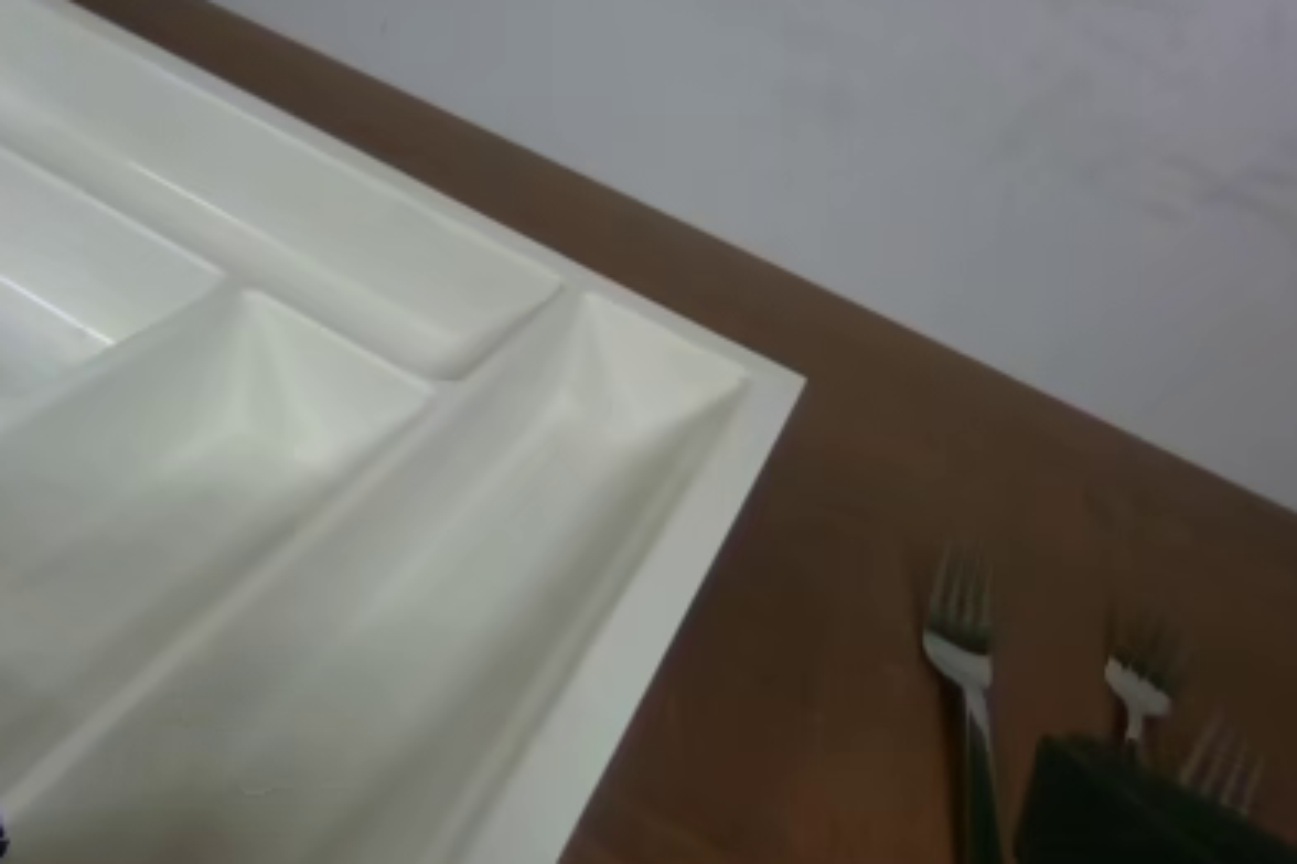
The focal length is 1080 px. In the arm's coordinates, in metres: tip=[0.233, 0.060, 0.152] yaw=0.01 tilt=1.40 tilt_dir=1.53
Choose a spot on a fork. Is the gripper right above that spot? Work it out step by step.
Fork: at (957, 614)
Spot straight below the gripper: below the image
Offset right in the image ≈ 0.227 m
Offset up in the image ≈ 0.226 m
Image right, in the arm's axes = (cos(yaw), sin(yaw)) = (cos(0.01), sin(0.01)) = (1.000, 0.010)
Image up, in the arm's axes = (-sin(yaw), cos(yaw)) = (-0.010, 1.000)
Move = offset right * image right + offset up * image up = 0.227 * (1.000, 0.010) + 0.226 * (-0.010, 1.000) = (0.225, 0.228) m
New position = tip + move = (0.233, 0.060) + (0.225, 0.228) = (0.458, 0.288) m
Length of the move = sqrt(0.225^2 + 0.228^2) = 0.320 m
Lined up (within 0.02 m)? 0.320 >= 0.02, so no
